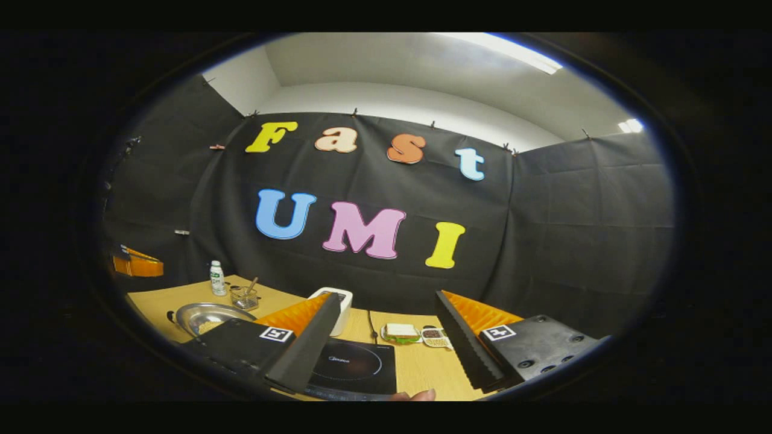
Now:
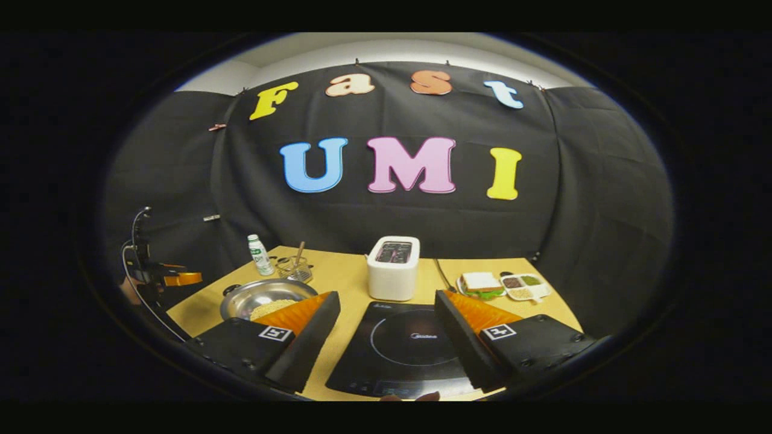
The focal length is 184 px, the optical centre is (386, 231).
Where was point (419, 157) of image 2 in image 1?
[371, 225]
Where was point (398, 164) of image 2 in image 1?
[352, 229]
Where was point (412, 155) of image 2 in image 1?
[366, 223]
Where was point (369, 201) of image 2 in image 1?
[321, 256]
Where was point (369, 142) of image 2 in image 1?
[333, 204]
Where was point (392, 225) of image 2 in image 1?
[335, 278]
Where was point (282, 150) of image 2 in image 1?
[260, 193]
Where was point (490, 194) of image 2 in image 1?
[427, 263]
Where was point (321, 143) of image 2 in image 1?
[294, 196]
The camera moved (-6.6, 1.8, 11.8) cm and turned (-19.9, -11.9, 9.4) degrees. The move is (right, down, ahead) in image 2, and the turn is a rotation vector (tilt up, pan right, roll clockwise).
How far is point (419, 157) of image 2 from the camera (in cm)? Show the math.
In image 1: (371, 225)
Lens distortion: too large to triangulate
Depth ≈ 67.9 cm
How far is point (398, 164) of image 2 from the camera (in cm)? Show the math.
In image 1: (352, 229)
Lens distortion: too large to triangulate
Depth ≈ 70.5 cm
